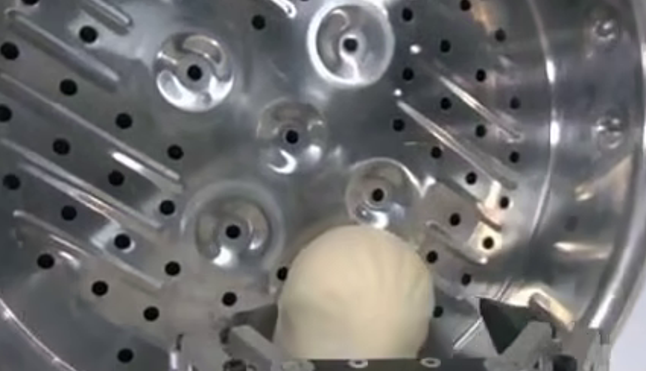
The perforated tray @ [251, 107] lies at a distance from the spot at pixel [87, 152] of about 0.072 meters.
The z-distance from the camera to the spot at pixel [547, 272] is 0.240 meters.
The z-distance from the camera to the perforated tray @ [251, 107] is 0.230 meters.
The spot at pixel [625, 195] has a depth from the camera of 0.209 meters.
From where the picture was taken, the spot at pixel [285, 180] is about 0.236 meters away.
